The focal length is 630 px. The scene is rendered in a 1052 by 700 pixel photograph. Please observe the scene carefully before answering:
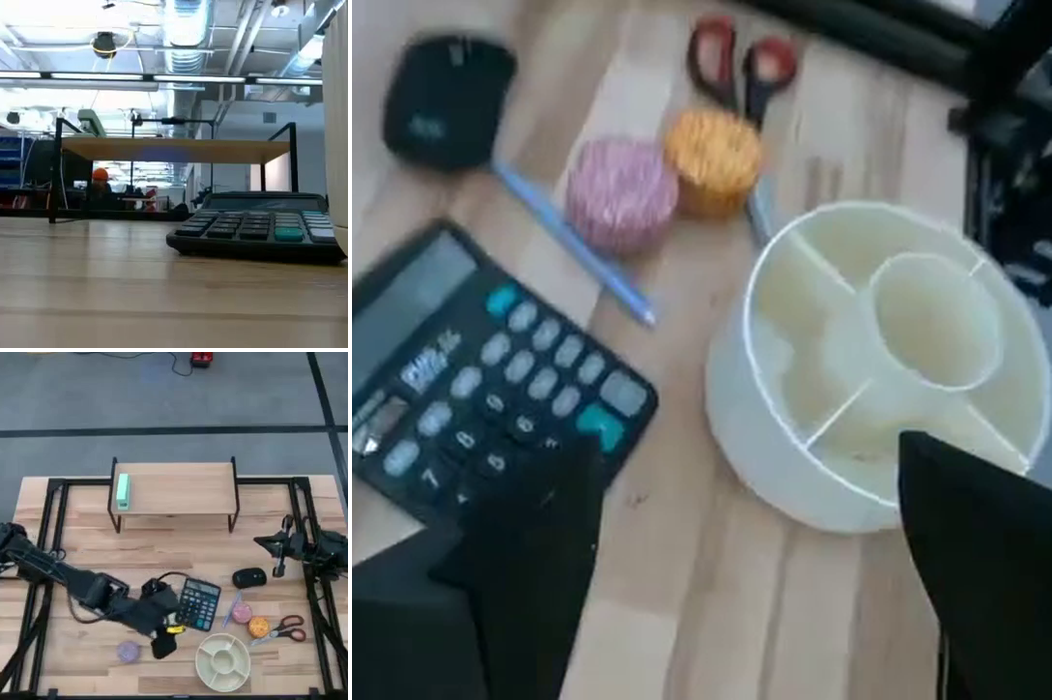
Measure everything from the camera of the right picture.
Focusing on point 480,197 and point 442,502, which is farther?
point 480,197

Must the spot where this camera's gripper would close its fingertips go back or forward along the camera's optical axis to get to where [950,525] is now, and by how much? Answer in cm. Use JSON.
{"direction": "back", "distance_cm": 2.2}

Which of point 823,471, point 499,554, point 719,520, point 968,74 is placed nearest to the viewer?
point 499,554

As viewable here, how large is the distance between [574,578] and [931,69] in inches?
22.53

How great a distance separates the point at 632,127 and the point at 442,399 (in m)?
0.24

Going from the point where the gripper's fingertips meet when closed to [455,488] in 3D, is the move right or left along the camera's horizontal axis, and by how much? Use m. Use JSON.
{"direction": "left", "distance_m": 0.119}

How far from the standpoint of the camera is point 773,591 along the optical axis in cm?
33.1

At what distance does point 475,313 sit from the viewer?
0.996 ft

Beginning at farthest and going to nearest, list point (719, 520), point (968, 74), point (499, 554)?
1. point (968, 74)
2. point (719, 520)
3. point (499, 554)

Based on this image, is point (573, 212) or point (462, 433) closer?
point (462, 433)

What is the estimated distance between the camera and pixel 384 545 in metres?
0.29

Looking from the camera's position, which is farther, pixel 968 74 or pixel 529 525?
pixel 968 74

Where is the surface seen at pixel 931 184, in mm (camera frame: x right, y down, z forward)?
(188, -135, 514)

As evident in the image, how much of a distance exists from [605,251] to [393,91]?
15.1 cm

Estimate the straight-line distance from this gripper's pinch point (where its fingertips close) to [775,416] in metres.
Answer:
0.17

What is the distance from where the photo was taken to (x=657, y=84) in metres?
0.46

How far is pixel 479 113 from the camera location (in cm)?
36.7

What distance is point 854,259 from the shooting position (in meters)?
0.34

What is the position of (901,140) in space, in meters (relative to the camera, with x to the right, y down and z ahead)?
(0.166, -0.174, 0.526)

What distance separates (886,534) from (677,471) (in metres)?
0.13

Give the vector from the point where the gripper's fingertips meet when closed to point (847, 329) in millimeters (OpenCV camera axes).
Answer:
(62, -30, 201)

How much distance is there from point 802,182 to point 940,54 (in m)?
0.19

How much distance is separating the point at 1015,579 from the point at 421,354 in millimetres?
272

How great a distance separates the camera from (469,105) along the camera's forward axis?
367 millimetres

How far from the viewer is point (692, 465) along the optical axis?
1.147 ft

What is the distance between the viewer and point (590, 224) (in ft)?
1.16

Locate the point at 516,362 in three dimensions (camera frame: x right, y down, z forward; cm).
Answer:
(-9.0, 0.6, 30.4)
